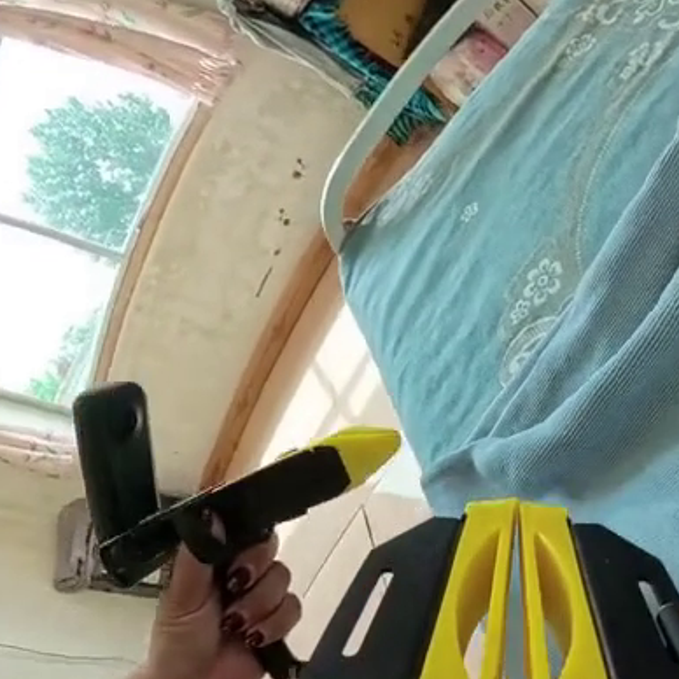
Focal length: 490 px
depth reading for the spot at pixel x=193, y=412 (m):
3.72
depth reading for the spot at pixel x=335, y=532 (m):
1.80
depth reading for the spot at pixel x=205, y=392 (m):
3.67
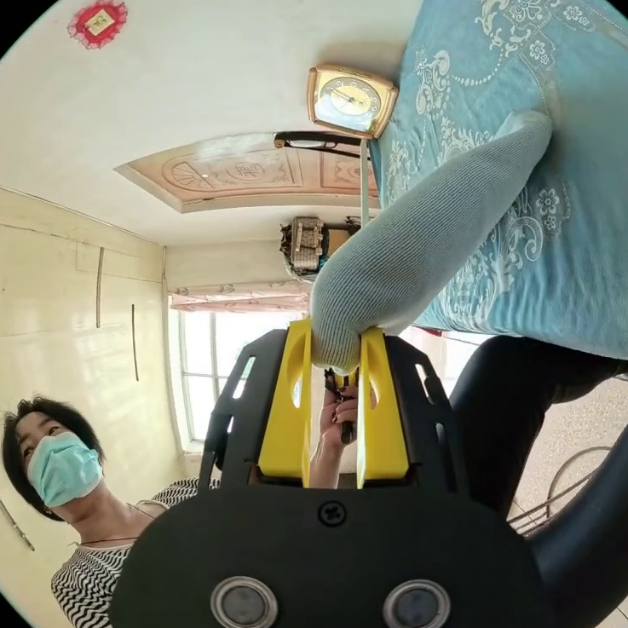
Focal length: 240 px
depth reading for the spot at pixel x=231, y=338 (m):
3.71
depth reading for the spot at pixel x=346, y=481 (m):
3.35
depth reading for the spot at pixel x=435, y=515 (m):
0.04
